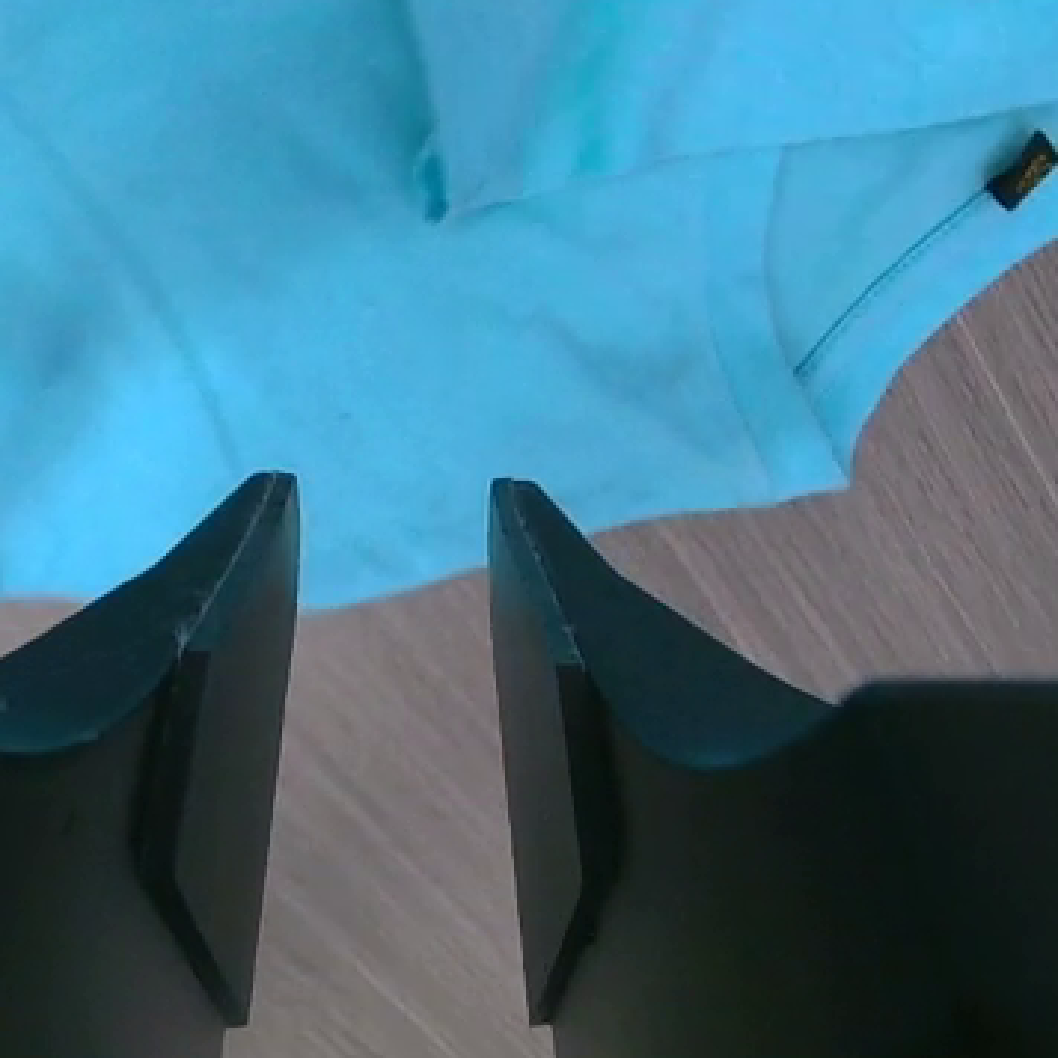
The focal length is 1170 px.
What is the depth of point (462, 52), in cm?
24.4
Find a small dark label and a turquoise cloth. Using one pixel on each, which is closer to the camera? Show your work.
Small dark label: pixel (1014, 185), depth ≈ 27.3 cm
Turquoise cloth: pixel (43, 96), depth ≈ 22.9 cm
Depths: 22.9 < 27.3
Closer: turquoise cloth
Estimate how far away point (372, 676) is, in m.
0.284
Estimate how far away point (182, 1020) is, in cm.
8.2
